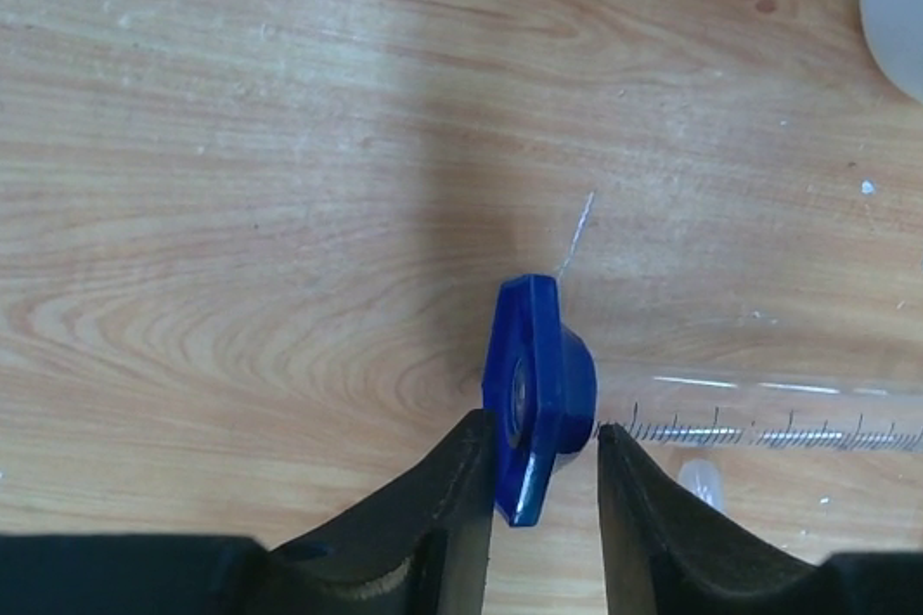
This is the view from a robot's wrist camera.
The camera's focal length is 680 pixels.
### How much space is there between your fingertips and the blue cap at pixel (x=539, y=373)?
0.8 inches.

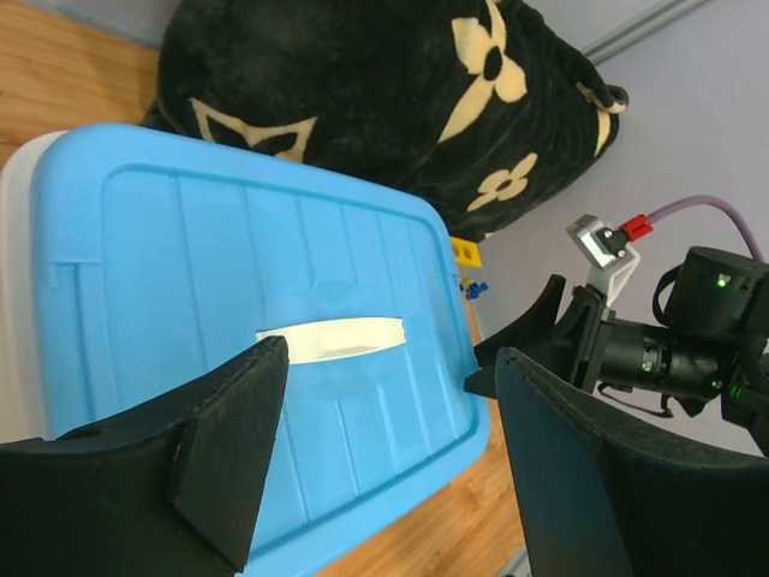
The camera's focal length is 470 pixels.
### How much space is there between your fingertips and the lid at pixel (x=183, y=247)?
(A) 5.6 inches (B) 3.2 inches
(A)

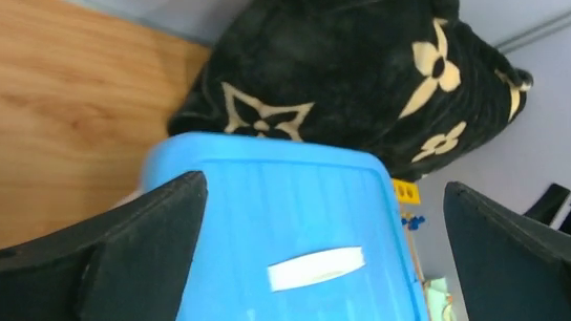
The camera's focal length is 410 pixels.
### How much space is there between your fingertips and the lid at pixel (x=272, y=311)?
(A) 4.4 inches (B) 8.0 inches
(B)

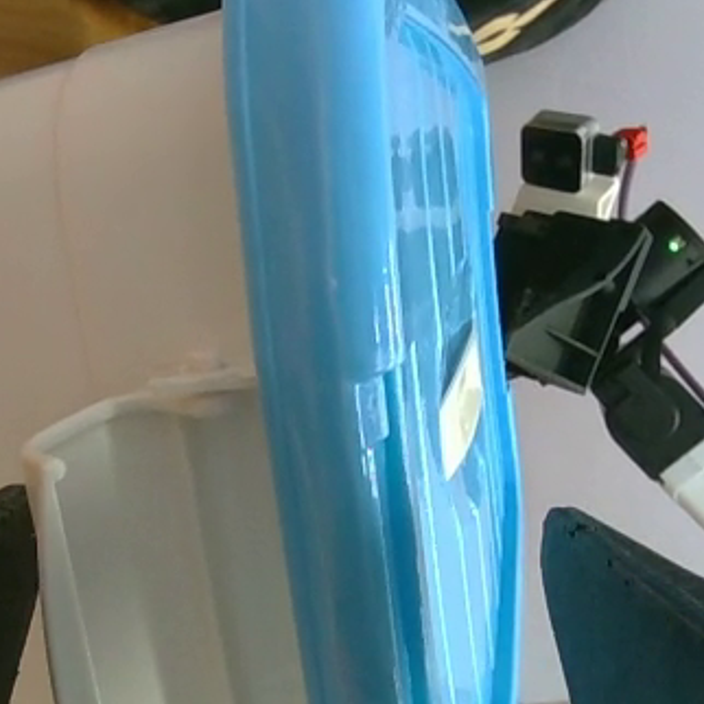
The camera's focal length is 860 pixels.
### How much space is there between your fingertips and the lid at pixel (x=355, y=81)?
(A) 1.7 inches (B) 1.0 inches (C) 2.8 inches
(C)

